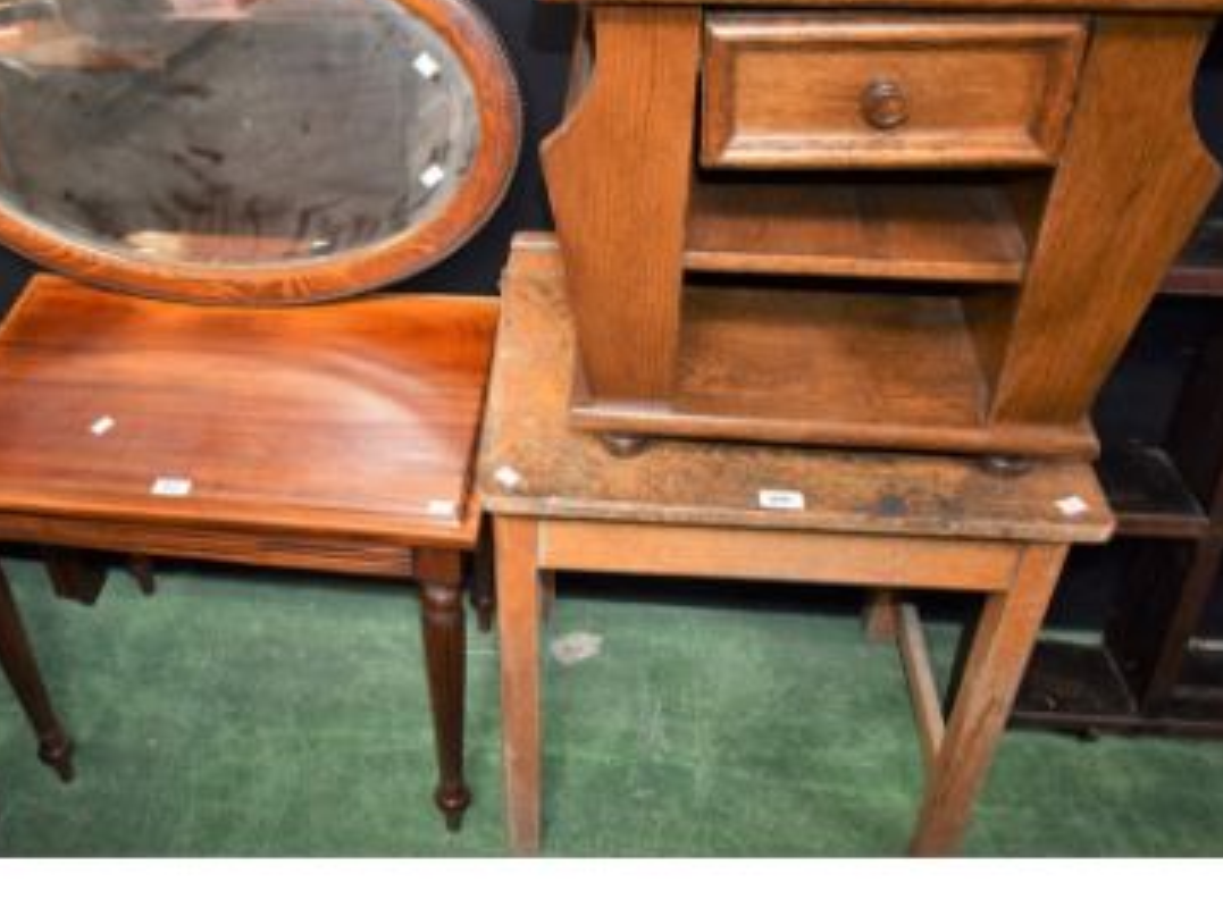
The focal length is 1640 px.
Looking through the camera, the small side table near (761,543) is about 1.70 metres away.
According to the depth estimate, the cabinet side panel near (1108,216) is 1.42 metres from the camera.
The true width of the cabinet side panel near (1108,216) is 0.12 metres.
